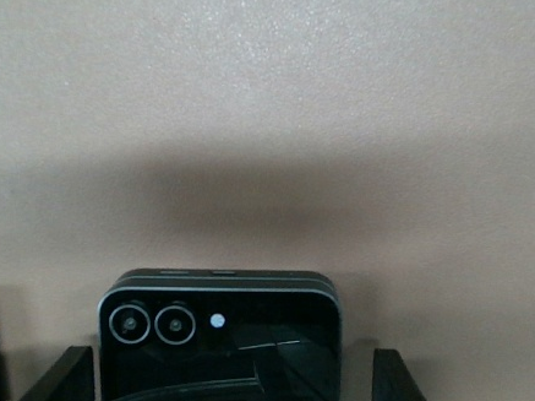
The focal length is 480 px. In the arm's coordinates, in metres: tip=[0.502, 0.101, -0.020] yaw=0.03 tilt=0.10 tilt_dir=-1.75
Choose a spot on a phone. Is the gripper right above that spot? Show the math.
Phone: pixel (220, 358)
Where the gripper would land: (234, 359)
Offset right in the image ≈ -0.002 m
Offset up in the image ≈ 0.014 m
Image right, in the arm's axes = (cos(yaw), sin(yaw)) = (cos(0.03), sin(0.03)) = (1.000, 0.030)
Image up, in the arm's axes = (-sin(yaw), cos(yaw)) = (-0.030, 1.000)
Move = offset right × image right + offset up × image up = -0.002 × (1.000, 0.030) + 0.014 × (-0.030, 1.000) = (-0.002, 0.014) m
New position = tip + move = (0.502, 0.101) + (-0.002, 0.014) = (0.500, 0.115) m
Length of the move = √((-0.002)² + 0.014²) = 0.014 m
Lined up (within 0.02 m)? 0.014 < 0.02, so yes
